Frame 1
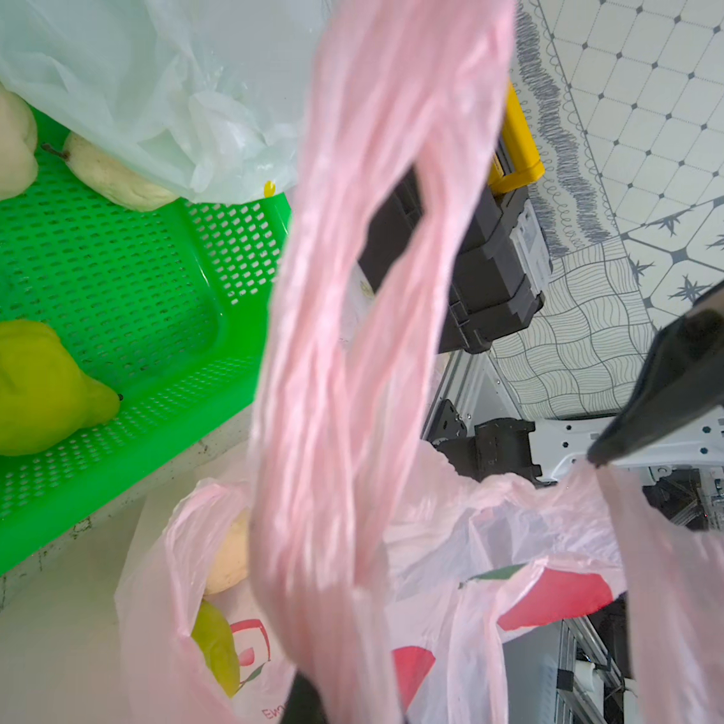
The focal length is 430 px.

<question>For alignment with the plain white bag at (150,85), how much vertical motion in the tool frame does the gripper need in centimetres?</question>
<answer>up: 11.5</answer>
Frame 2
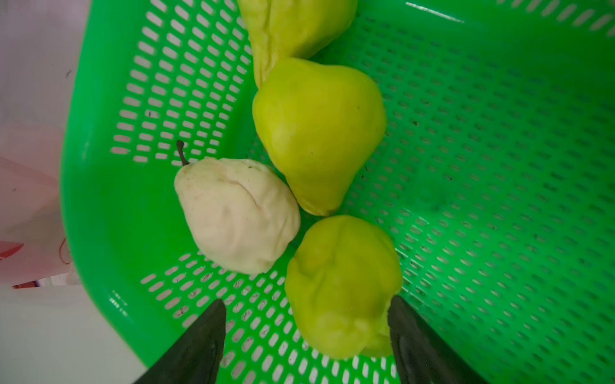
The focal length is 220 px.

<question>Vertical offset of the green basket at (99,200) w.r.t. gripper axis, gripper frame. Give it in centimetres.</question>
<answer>up: 2.4</answer>
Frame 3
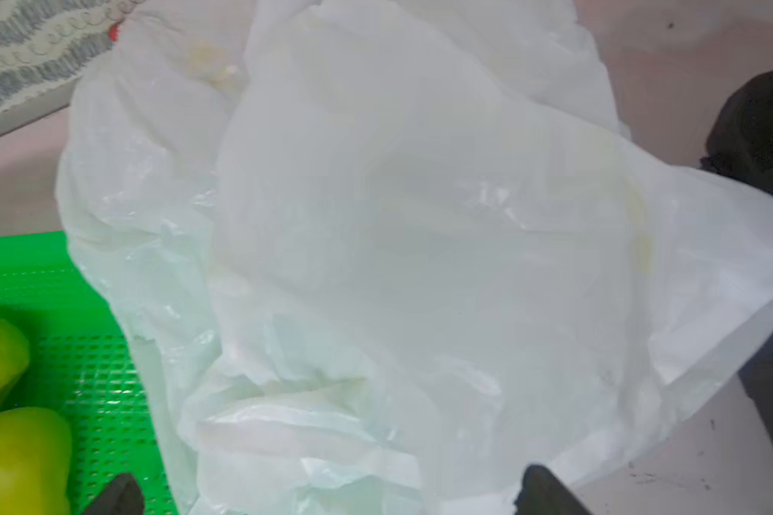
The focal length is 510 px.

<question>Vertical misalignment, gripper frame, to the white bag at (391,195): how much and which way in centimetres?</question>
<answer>up: 1.1</answer>
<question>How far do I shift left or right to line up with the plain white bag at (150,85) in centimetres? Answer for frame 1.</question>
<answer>left: 11.5</answer>
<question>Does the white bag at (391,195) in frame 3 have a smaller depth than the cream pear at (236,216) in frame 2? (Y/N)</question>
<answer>N</answer>
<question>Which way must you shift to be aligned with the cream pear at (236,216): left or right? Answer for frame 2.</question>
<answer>left</answer>
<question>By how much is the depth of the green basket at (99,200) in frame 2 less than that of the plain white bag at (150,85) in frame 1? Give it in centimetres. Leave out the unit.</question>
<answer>12.7</answer>
